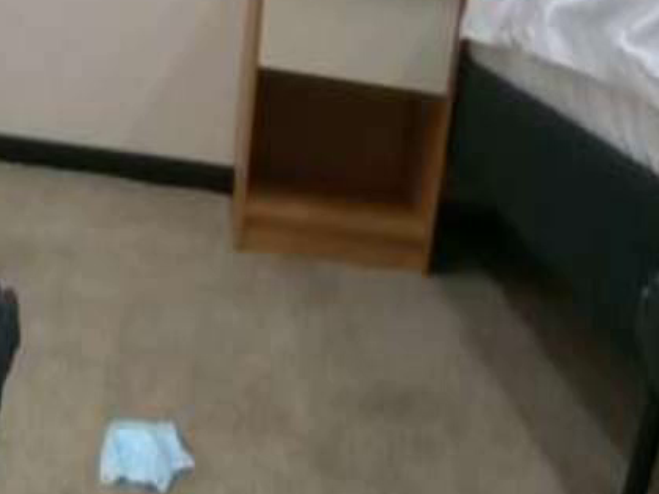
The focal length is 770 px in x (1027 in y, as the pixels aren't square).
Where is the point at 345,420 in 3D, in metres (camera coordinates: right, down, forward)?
(0.021, 0.183, 1.065)

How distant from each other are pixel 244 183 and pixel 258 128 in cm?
14.8

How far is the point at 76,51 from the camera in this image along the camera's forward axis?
1.694 meters

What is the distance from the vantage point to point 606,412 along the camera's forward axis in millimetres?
1212

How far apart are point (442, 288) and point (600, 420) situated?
413 mm

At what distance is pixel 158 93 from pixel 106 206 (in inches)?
10.15

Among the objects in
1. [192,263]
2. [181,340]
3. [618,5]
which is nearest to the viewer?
[618,5]

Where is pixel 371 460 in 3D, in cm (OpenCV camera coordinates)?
(5.4, 21.0, 99.6)

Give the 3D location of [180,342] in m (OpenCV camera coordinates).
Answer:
(-0.232, 0.111, 1.167)

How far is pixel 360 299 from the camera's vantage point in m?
1.424

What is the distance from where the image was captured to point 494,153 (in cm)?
136.5

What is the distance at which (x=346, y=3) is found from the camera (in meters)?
1.441

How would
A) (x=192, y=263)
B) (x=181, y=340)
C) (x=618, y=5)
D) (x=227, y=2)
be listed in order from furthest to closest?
(x=227, y=2), (x=192, y=263), (x=181, y=340), (x=618, y=5)

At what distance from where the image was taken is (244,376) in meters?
1.113

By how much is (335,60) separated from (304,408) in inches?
22.88

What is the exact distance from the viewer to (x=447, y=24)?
1.474 metres

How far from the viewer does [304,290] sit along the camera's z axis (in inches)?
55.43

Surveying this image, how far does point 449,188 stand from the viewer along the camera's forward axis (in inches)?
62.54

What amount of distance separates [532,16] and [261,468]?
645 millimetres

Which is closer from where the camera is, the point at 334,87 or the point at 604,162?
the point at 604,162

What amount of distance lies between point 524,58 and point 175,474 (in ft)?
2.369

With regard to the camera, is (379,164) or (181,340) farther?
(379,164)

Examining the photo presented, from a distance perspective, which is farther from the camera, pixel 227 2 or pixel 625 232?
pixel 227 2
